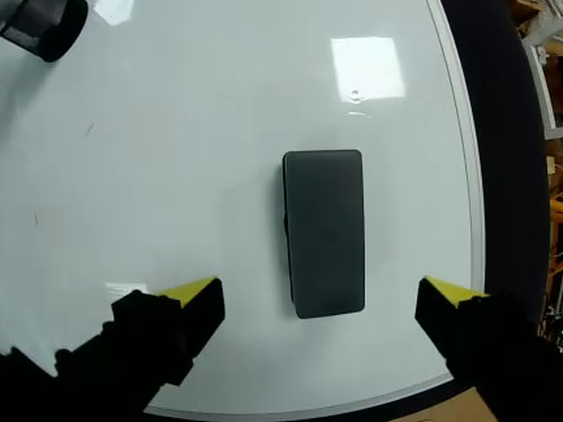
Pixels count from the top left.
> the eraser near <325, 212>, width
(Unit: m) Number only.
0.046
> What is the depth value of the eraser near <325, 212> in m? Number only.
0.157
